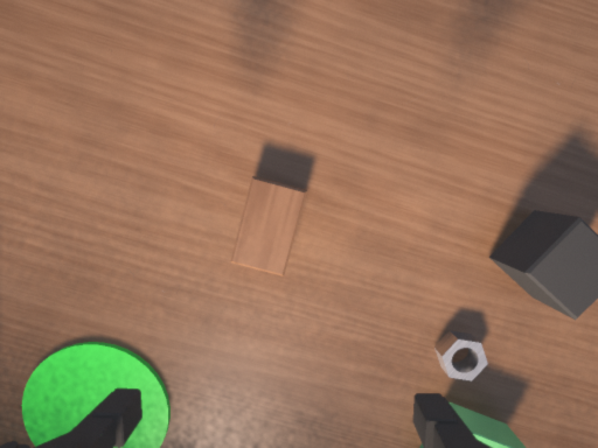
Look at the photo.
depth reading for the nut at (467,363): 0.241 m
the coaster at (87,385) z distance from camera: 0.244 m
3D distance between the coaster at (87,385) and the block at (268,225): 0.163 m
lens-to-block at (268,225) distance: 0.217 m
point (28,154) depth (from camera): 0.227 m
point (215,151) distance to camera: 0.228 m
